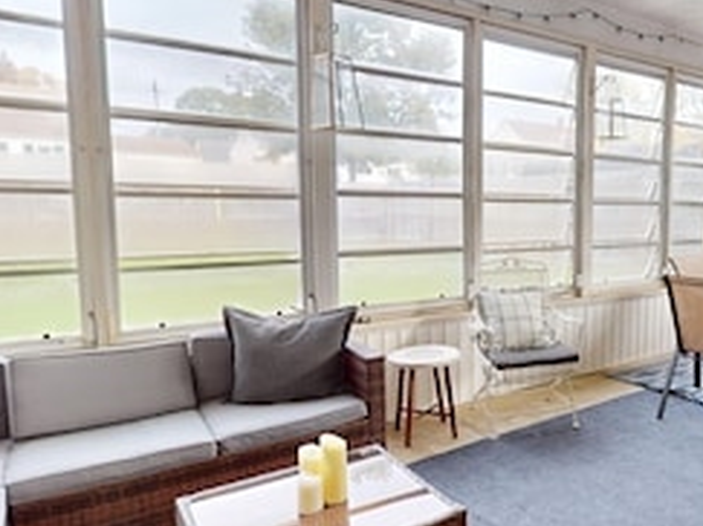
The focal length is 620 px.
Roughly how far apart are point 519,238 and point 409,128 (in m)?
1.10

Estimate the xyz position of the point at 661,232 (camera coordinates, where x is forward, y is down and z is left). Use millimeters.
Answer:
(4770, -261, -2652)

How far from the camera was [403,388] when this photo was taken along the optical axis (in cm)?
377

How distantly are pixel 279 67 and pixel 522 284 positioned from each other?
2047mm

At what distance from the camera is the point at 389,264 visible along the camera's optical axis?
155 inches

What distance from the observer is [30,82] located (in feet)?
10.8

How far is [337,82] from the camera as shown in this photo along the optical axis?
3739 mm

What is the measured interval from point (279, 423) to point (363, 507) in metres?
0.84

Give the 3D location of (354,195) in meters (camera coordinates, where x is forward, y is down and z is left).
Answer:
(3.82, -0.39, -0.10)

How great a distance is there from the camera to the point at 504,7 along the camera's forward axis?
400 cm

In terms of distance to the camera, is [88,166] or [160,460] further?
[88,166]

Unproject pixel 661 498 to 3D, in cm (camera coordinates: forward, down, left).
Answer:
(252, 109, -140)

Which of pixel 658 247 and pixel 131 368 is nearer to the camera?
pixel 131 368

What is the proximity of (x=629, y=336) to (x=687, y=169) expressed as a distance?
5.29 feet

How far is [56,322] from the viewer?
3.40 m

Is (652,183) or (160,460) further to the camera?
(652,183)

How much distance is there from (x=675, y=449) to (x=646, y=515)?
760mm

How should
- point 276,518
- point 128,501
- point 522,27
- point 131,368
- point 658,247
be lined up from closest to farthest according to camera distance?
point 276,518
point 128,501
point 131,368
point 522,27
point 658,247

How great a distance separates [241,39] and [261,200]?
833mm

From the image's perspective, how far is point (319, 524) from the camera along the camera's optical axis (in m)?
2.06

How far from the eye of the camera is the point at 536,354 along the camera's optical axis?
356cm

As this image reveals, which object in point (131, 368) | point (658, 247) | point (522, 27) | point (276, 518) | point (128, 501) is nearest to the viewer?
point (276, 518)

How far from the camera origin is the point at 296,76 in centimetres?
365
